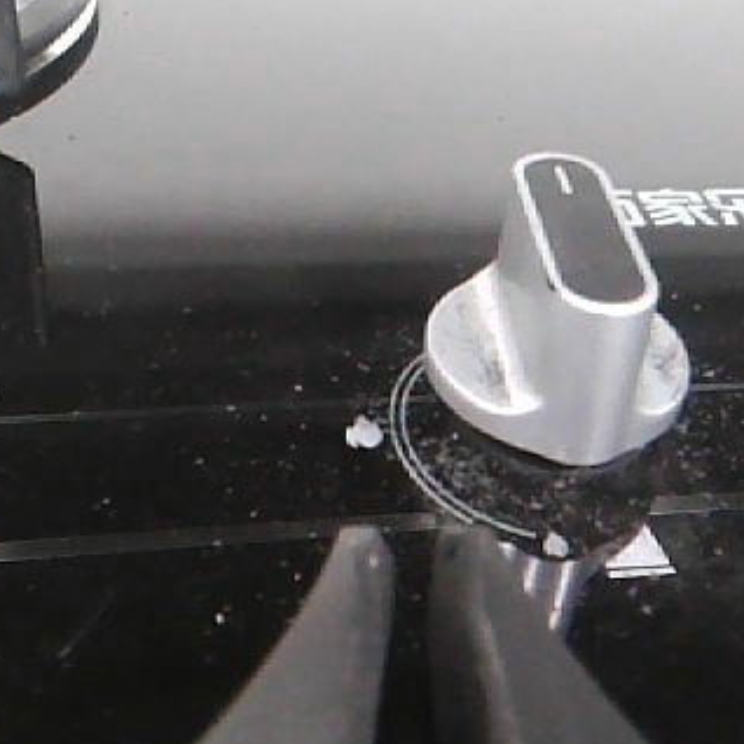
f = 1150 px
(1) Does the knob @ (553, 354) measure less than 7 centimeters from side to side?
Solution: yep
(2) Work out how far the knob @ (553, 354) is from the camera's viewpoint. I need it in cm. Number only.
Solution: 17.3
